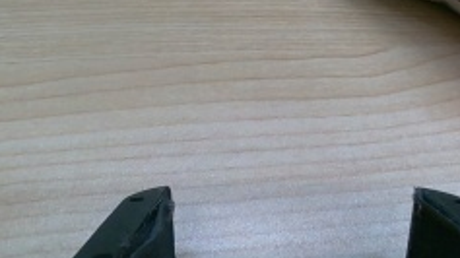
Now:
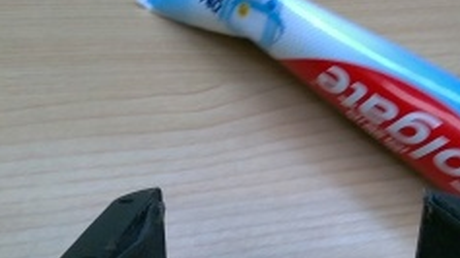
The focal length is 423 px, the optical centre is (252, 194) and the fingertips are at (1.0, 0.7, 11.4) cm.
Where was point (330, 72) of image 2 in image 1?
out of view
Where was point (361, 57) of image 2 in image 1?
out of view
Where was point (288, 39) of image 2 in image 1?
out of view
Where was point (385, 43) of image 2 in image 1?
out of view
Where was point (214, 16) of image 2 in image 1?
out of view
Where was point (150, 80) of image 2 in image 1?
[307, 40]
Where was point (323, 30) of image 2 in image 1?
out of view
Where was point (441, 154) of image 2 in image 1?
out of view
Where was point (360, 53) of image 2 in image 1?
out of view
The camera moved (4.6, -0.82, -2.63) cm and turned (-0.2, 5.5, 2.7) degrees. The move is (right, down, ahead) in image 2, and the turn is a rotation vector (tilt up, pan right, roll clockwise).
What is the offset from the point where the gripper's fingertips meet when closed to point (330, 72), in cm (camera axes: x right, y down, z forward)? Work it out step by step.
Match in image 1: out of view, so can't triangulate
Depth ≈ 14.7 cm
Right of the camera = (x - centre x) × depth / focal length = (330 - 252) × 14.7 / 423 = 2.7 cm
Down from the camera = (y - centre y) × depth / focal length = (72 - 194) × 14.7 / 423 = -4.2 cm
From the fingertips = (right, down, depth) - fingertips = (2.7, -4.2, 14.7) - (1.0, 0.7, 11.4) = (1.7, -4.9, 3.3) cm
Is that point where the fingertips would close? no
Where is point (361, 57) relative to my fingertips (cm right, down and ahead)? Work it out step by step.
Match in image 1: out of view, so can't triangulate
Depth ≈ 14.3 cm
Right of the camera = (x - centre x) × depth / focal length = (361 - 252) × 14.3 / 423 = 3.7 cm
Down from the camera = (y - centre y) × depth / focal length = (57 - 194) × 14.3 / 423 = -4.6 cm
From the fingertips = (right, down, depth) - fingertips = (3.7, -4.6, 14.3) - (1.0, 0.7, 11.4) = (2.7, -5.3, 2.9) cm
Is that point where the fingertips would close? no
